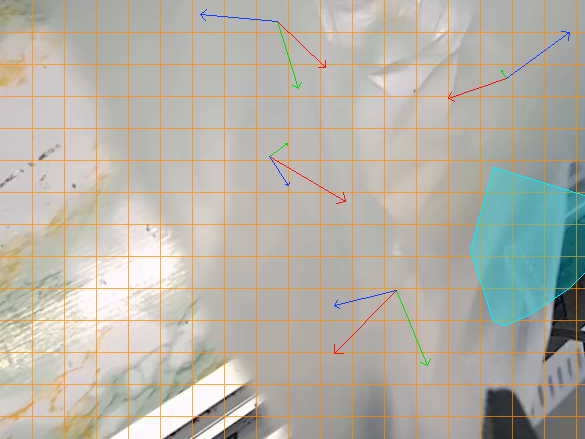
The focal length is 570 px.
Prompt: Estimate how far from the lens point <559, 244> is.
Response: 381 millimeters

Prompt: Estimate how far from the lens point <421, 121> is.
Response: 302 millimeters

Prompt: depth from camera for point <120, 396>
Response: 298 millimeters

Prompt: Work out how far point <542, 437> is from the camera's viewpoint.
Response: 434 millimeters

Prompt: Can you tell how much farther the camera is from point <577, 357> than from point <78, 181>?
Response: 165 millimeters

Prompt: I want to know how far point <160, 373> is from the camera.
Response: 303 millimeters

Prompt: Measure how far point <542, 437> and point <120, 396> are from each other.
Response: 305 millimeters

